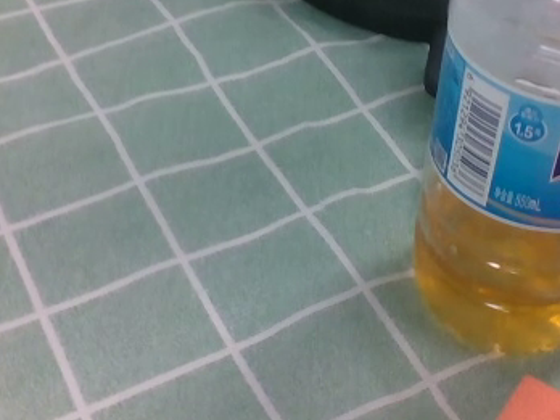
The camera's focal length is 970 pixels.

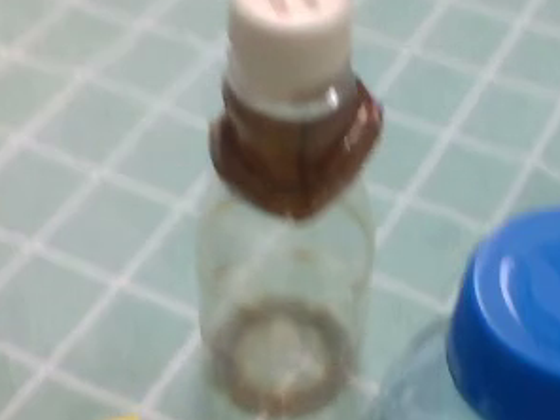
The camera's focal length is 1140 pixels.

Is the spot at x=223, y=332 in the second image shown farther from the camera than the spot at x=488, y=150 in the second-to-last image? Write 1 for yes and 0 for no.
1

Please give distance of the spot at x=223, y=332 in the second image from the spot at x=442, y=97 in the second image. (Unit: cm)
19.0

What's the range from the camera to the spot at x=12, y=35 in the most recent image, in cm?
53.4

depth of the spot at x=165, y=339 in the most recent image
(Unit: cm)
42.2

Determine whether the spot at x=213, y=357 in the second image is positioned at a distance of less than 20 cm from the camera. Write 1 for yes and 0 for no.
0

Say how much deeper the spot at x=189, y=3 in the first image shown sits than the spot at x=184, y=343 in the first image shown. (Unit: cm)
11.4

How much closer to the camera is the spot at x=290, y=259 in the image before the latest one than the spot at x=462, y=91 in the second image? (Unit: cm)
19.2

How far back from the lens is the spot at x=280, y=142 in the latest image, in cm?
31.4

